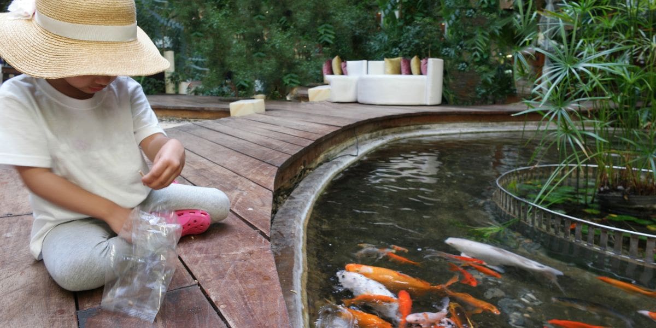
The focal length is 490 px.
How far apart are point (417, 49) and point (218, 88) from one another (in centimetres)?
348

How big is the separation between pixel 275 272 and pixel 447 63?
6.91 m

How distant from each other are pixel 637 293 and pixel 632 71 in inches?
46.0

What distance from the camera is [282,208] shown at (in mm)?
2436

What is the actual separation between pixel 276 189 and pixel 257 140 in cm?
81

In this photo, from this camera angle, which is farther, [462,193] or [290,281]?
[462,193]

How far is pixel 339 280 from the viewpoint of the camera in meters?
1.72

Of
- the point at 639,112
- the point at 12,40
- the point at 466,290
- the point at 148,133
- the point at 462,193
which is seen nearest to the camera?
the point at 12,40

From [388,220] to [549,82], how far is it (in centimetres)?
99

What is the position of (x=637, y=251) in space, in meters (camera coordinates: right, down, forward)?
(1.28, 0.36, 2.01)

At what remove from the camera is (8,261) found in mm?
1240

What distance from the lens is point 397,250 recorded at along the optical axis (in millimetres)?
2006

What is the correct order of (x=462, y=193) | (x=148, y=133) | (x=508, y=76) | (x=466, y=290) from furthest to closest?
1. (x=508, y=76)
2. (x=462, y=193)
3. (x=466, y=290)
4. (x=148, y=133)

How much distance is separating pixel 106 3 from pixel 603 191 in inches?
99.9

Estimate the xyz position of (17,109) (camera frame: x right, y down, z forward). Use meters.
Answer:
(-0.69, -0.12, 1.08)

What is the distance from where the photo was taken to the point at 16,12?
1117 millimetres

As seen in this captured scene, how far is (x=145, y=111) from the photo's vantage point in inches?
53.5

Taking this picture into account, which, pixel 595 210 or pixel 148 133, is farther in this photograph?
pixel 595 210

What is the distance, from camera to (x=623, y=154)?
250 centimetres

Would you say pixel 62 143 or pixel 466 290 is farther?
pixel 466 290

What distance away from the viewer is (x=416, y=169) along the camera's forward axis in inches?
140

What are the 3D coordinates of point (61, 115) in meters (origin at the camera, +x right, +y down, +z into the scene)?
(-0.64, -0.12, 1.17)

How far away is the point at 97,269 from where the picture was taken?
1.07 meters
